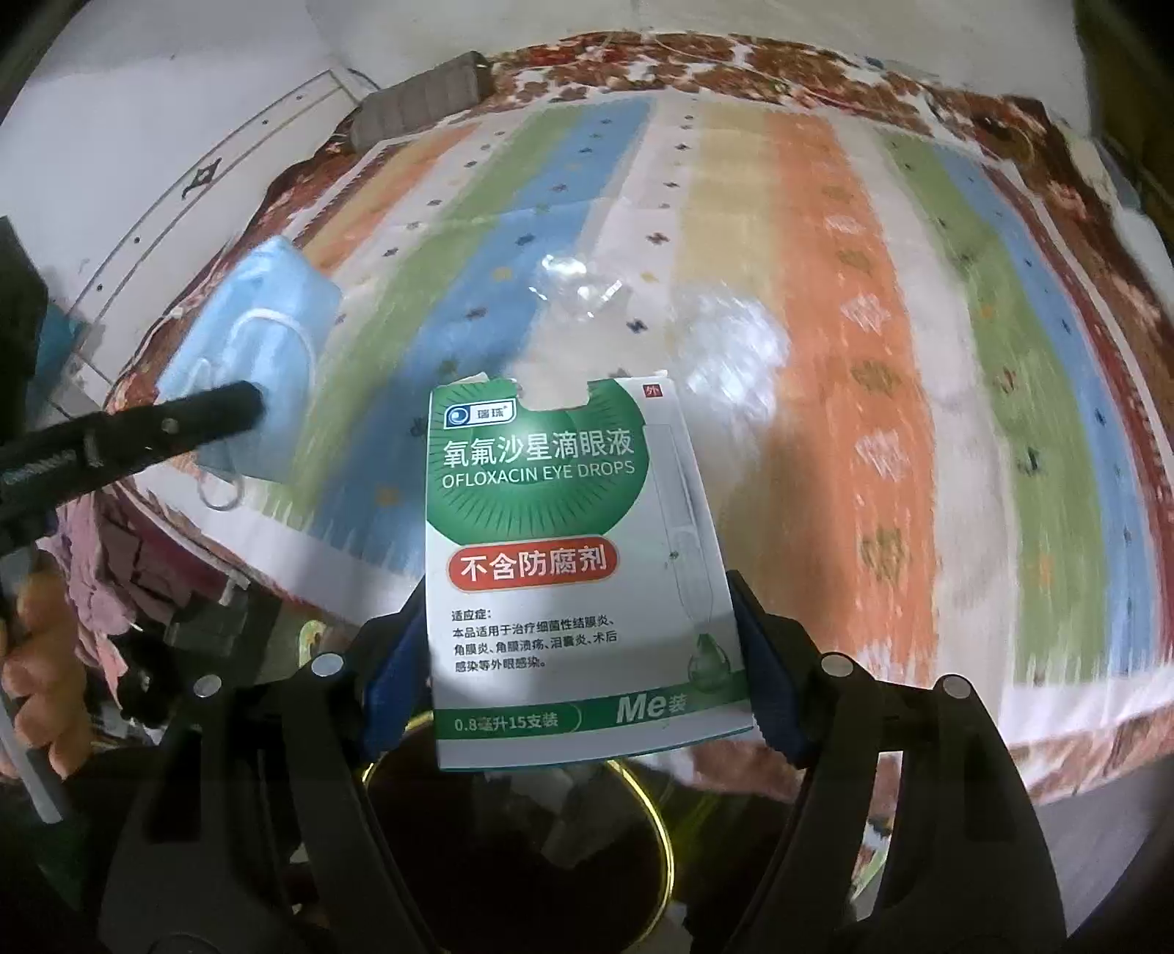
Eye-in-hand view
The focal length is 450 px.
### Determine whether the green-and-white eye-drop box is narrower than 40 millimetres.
No

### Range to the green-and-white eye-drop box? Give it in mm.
91 millimetres from the camera.

